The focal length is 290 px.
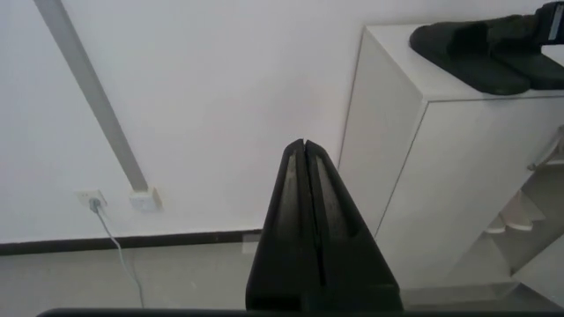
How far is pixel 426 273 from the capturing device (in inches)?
30.01

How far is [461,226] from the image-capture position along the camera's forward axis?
0.60 m

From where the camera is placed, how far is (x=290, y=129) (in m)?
0.75

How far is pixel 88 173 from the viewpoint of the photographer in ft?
2.65

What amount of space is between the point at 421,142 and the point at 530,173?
9.50 inches

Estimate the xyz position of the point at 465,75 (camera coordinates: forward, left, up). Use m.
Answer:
(0.393, -0.254, 0.121)

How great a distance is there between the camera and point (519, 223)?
28.20 inches

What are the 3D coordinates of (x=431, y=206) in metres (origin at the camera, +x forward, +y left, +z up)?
(0.530, -0.277, -0.080)

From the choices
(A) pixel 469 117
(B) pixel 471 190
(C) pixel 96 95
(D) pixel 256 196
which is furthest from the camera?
(D) pixel 256 196

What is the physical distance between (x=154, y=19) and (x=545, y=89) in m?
0.65

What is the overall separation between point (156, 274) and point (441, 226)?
905 millimetres

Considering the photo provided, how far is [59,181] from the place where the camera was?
825 millimetres

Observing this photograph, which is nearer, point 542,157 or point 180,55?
point 542,157

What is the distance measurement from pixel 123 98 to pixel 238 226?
56.6 cm

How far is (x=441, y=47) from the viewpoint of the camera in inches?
17.18

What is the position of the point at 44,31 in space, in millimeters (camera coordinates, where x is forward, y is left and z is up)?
(554, 456, 256)

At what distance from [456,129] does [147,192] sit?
793 mm

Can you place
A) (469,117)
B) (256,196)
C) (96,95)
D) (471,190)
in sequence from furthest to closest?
(256,196)
(96,95)
(471,190)
(469,117)

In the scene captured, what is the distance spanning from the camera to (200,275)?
3.285 ft

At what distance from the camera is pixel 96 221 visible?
3.136 feet

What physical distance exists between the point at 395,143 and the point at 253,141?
0.39 metres

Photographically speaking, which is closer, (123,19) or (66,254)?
(123,19)
